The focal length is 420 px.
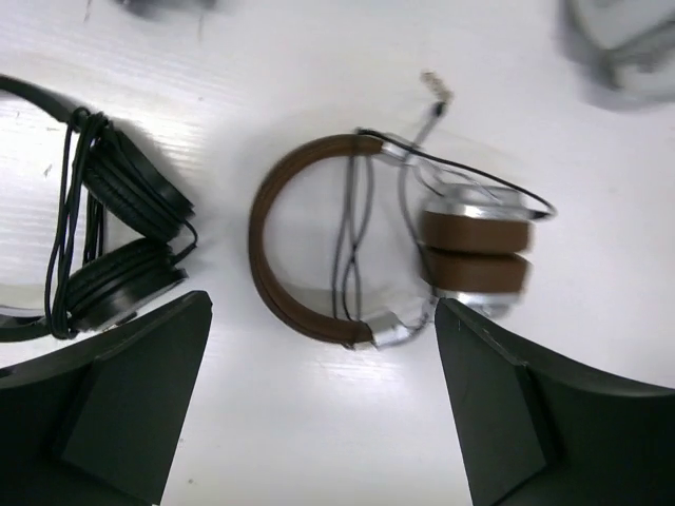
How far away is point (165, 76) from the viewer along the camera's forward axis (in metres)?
0.265

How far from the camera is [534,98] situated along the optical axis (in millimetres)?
345

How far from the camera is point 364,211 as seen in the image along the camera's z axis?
322mm

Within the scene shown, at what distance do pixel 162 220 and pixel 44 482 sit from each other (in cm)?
17.4

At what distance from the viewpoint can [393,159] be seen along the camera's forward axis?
321 millimetres

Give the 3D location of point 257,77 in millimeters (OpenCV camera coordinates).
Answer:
(-54, -122, 281)

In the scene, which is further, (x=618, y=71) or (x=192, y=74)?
(x=618, y=71)

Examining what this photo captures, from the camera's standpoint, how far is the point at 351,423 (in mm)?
357

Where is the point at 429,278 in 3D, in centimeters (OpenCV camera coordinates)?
(6.7, 1.6, 30.4)

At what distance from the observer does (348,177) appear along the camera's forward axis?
0.314 metres

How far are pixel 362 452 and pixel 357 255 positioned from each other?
0.180m

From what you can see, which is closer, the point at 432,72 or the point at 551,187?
the point at 432,72

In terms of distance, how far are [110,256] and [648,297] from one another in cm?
49.6

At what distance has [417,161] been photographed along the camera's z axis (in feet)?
1.071

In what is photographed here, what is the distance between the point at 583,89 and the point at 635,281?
0.670 feet

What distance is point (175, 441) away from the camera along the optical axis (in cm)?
12.3

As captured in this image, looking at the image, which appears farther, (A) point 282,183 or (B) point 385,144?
(B) point 385,144

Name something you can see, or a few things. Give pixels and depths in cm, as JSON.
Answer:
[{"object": "plug", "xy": [435, 84], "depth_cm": 31.8}]
